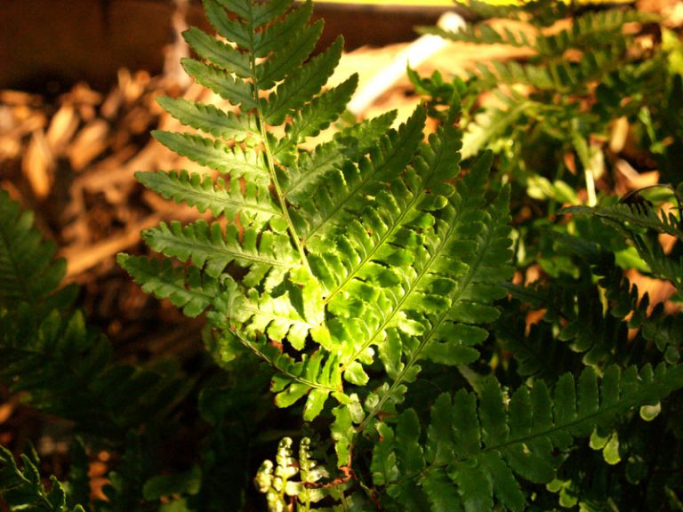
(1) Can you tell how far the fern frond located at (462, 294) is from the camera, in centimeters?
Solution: approximately 49.8 centimeters
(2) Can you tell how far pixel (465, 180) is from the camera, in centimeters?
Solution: approximately 49.3 centimeters
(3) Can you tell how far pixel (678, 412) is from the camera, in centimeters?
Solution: approximately 52.7 centimeters
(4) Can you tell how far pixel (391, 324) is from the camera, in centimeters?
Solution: approximately 49.4 centimeters
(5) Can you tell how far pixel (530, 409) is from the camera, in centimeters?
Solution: approximately 46.9 centimeters
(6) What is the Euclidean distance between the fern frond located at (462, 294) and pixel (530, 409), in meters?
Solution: approximately 0.065 meters
